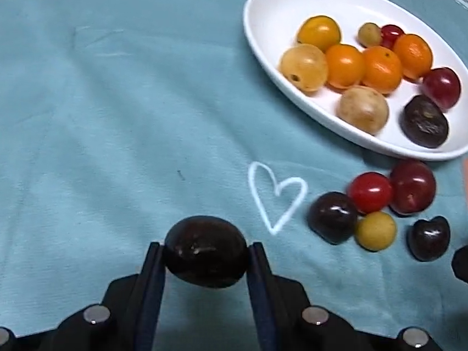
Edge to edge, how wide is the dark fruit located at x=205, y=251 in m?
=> It's about 0.029 m across.
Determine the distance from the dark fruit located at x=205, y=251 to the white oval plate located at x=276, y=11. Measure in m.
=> I get 0.279 m.
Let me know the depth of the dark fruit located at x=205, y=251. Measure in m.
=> 0.110 m, roughly.
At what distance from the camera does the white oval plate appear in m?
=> Somewhere near 0.308 m.
